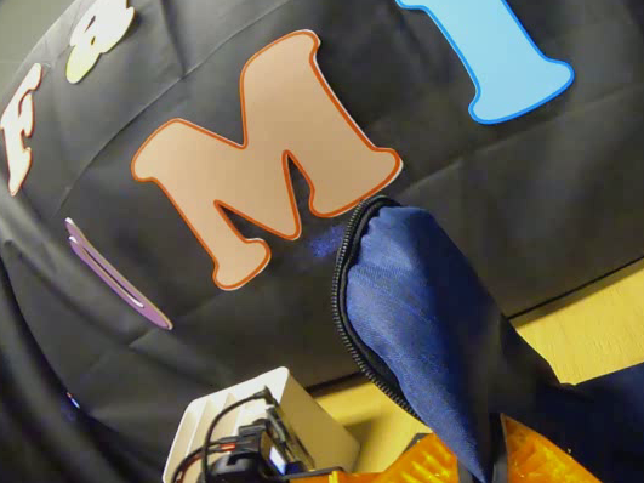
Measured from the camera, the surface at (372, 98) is 49cm away.
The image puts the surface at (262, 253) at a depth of 61cm.
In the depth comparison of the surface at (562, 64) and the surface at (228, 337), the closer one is the surface at (562, 64).
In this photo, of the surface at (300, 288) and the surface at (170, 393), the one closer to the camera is the surface at (300, 288).
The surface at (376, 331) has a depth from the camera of 12cm.
